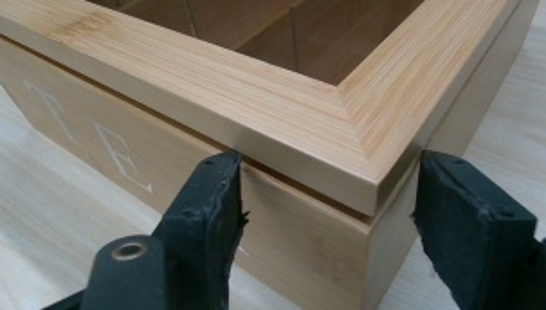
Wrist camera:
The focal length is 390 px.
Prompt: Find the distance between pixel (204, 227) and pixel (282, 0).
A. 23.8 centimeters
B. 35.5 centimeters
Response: A

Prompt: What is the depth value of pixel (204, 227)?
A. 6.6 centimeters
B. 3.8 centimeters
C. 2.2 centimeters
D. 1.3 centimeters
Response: A

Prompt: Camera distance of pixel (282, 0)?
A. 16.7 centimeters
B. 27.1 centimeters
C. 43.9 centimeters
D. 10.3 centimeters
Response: B

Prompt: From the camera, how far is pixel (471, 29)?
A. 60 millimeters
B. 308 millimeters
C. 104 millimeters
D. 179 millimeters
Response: C

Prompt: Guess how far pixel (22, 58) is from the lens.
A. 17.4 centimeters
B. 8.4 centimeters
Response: A

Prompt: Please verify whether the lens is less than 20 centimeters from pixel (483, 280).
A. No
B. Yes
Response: B

